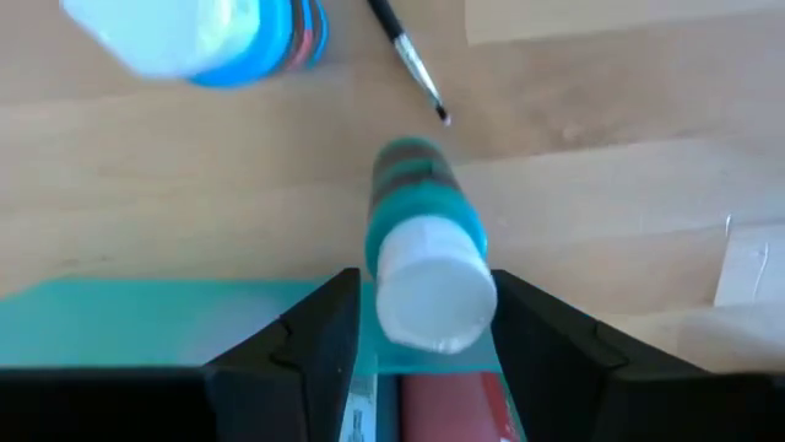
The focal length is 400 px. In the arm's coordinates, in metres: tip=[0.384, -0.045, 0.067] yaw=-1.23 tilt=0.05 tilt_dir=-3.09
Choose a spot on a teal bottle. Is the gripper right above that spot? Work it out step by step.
Teal bottle: at (422, 251)
Going straight down, the gripper lands at: (429, 286)
Offset right in the picture ≈ -0.003 m
Offset up in the picture ≈ 0.020 m
Picture right, in the arm's axes = (cos(yaw), sin(yaw)) = (cos(-1.23), sin(-1.23)) = (0.334, -0.942)
Picture up, in the arm's axes = (-sin(yaw), cos(yaw)) = (0.942, 0.334)
Move = offset right × picture right + offset up × picture up = -0.003 × (0.334, -0.942) + 0.020 × (0.942, 0.334) = (0.018, 0.010) m
Goal = tip + move = (0.384, -0.045) + (0.018, 0.010) = (0.402, -0.035) m
Distance to move = √(0.018² + 0.010²) = 0.021 m
Lined up (within 0.02 m)? 0.021 ≥ 0.02, so no
